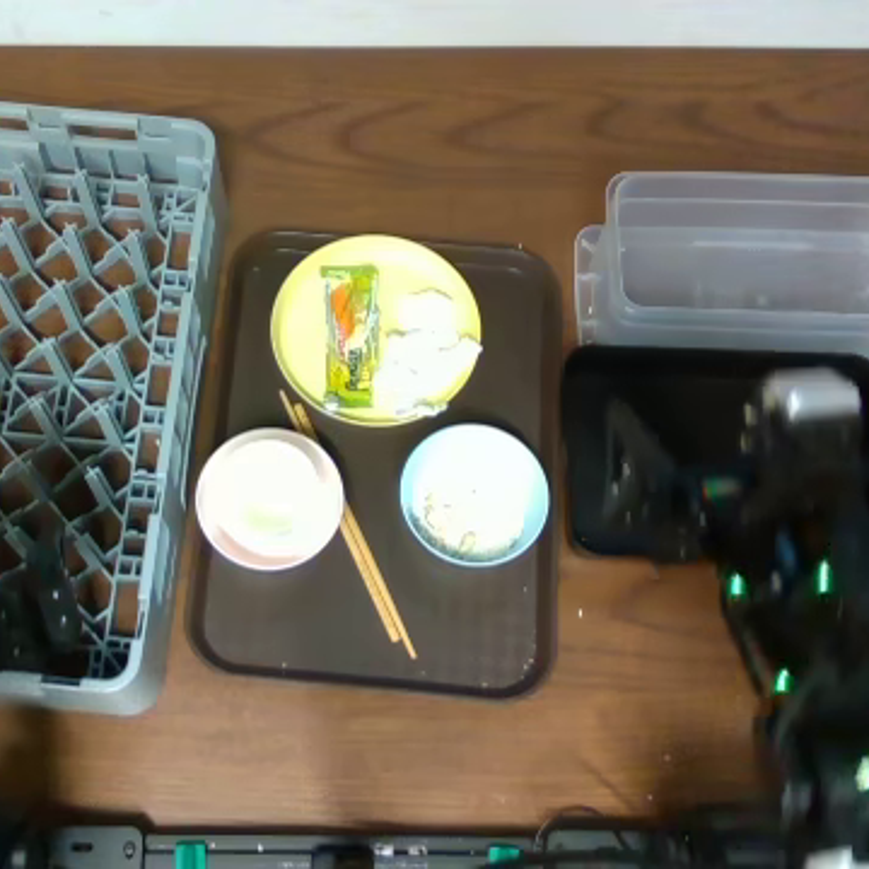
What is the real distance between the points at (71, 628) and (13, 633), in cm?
3.8
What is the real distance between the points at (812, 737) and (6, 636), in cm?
44.0
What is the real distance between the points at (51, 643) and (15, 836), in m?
0.132
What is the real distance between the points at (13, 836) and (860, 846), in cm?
48.0
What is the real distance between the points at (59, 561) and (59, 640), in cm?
6.0
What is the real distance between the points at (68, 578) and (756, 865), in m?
0.454
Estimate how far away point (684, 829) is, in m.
0.708
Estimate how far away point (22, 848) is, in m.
0.699
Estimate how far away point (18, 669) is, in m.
0.671
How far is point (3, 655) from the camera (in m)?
0.665
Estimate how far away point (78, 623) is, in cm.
67.8
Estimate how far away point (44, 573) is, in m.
0.659
